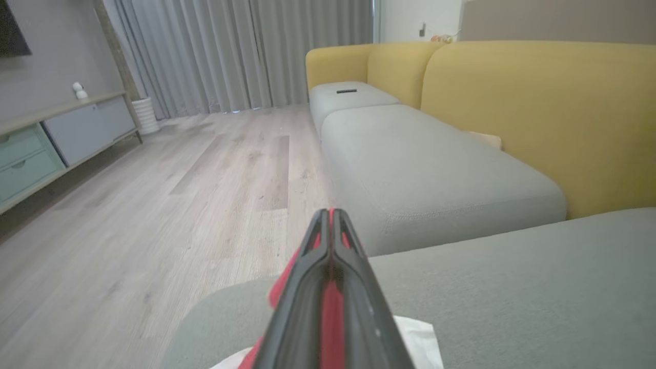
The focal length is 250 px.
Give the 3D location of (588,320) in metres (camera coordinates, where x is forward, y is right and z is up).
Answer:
(0.309, 0.345, -0.166)

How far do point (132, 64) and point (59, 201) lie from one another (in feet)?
7.576

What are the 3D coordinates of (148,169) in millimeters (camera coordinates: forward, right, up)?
(1917, -1396, 199)

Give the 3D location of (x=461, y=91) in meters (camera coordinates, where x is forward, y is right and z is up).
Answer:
(1.162, 0.629, 0.488)

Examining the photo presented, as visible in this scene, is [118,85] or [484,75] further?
[118,85]

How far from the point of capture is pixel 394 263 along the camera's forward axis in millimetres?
456

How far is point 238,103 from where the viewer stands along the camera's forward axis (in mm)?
3519

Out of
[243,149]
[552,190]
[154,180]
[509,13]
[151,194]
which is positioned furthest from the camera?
[243,149]

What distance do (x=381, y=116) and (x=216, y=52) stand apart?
115.82 inches

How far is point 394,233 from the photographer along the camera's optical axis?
24.75 inches

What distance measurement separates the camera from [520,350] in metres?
0.291

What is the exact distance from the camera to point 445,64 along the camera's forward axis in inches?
49.95

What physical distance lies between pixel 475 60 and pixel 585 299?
1070mm

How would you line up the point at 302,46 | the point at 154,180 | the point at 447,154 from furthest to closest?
the point at 302,46, the point at 154,180, the point at 447,154

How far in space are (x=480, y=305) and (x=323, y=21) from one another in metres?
3.708

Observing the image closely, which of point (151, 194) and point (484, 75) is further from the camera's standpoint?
point (151, 194)

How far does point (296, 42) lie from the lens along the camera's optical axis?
3.246 metres

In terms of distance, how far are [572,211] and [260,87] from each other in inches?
140.09

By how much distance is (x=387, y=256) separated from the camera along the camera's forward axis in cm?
49.3

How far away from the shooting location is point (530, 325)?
0.315 metres

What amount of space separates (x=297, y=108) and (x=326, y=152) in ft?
7.285

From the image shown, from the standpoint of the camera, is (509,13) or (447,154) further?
(509,13)

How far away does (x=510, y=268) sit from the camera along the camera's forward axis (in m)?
0.403
